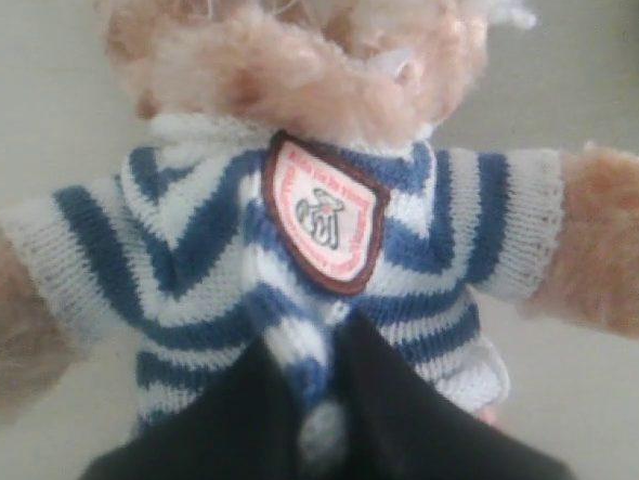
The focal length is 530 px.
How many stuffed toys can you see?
There is one stuffed toy.
What distance is pixel <212, 127> from the camera at? Roughly is fine.
12 centimeters
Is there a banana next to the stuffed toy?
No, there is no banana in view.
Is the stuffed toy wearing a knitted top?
Yes, a knitted one.
Are the camera and the chest badge @ <323, 210> less than 6.3 centimeters apart? (Y/N)
N
